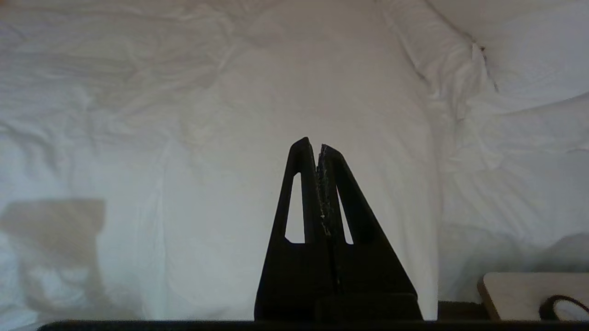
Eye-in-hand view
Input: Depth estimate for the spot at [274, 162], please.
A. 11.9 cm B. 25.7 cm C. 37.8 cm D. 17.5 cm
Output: C. 37.8 cm
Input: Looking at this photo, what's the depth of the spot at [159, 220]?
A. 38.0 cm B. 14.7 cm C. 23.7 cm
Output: A. 38.0 cm
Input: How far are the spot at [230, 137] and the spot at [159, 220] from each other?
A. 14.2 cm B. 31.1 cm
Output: A. 14.2 cm
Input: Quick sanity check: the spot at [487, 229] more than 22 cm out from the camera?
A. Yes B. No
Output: A. Yes
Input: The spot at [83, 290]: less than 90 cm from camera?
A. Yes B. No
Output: A. Yes
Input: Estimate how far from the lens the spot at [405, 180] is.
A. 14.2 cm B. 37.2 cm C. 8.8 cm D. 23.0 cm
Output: B. 37.2 cm
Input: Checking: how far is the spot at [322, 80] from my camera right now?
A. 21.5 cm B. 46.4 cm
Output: B. 46.4 cm
